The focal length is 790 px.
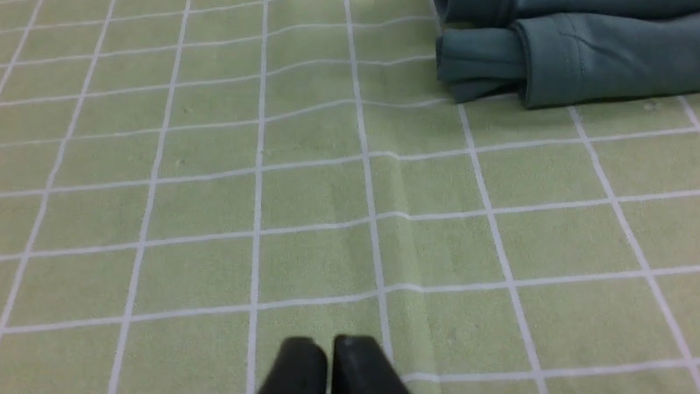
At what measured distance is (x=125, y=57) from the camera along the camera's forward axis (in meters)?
0.423

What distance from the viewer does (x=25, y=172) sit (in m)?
0.354

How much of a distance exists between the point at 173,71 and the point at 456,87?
0.483 feet

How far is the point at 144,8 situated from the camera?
1.524ft

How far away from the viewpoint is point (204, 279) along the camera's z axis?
0.297 m

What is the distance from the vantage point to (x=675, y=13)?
14.08 inches

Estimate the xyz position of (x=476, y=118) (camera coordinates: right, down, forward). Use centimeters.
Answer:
(5.7, -3.5, 35.9)

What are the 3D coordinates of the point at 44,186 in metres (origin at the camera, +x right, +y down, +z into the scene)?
(-0.136, -0.005, 0.346)

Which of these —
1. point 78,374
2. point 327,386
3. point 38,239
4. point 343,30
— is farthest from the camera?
point 343,30

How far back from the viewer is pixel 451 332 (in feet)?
0.889

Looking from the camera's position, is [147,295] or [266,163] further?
[266,163]

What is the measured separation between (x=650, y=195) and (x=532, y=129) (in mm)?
60

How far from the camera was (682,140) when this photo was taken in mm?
338

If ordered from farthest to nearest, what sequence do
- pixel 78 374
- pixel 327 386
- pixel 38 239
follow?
1. pixel 38 239
2. pixel 78 374
3. pixel 327 386

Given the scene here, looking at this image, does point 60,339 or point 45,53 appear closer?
point 60,339

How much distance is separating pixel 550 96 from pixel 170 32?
0.214 m

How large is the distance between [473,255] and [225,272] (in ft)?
0.307

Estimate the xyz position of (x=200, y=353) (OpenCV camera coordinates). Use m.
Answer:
(-0.052, 0.054, 0.272)

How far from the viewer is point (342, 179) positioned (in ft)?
1.094

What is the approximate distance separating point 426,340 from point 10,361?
145mm

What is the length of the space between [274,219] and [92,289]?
0.076 m

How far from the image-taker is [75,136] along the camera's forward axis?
37.2 cm
